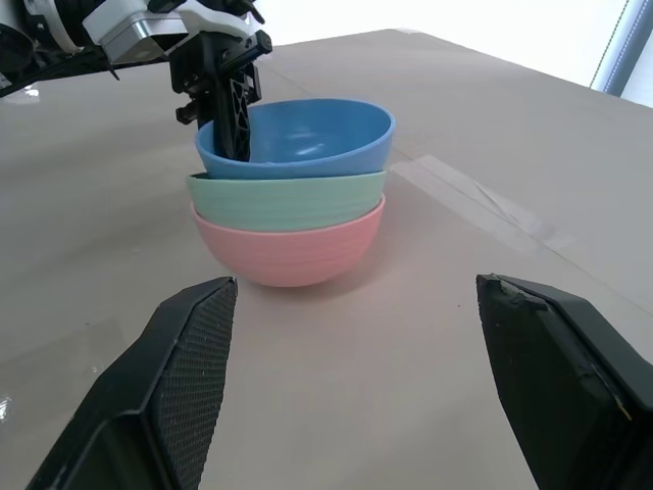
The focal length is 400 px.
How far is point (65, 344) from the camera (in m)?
0.261
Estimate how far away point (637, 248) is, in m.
0.339
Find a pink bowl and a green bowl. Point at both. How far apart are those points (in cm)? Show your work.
Pink bowl: pixel (290, 253), depth ≈ 23.8 cm
Green bowl: pixel (286, 201), depth ≈ 22.2 cm
Gap in the image plane ≈ 2.9 cm
Depth gap = 23.8 − 22.2 = 1.6 cm
Total distance = √(gap in the image plane² + depth gap²) = √(2.9² + 1.6²) = 3.3 cm
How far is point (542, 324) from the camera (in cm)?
7.1
